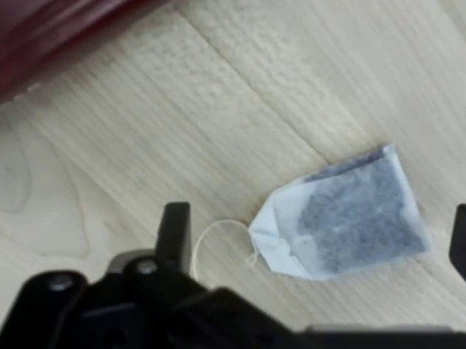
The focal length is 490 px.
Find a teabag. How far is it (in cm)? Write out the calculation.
Position in the image: (336, 223)
Endpoints: (260, 252), (413, 195)
Size in pixels = √((413 - 260)² + (252 - 195)²) = 163 px
Actual size ≈ 5.9 cm
Distance = focal length · actual size / size in pixels = 490 · 5.9 / 163 = 17.7 cm
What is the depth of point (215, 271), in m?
0.190
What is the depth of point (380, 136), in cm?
17.0
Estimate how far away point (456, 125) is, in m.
0.167
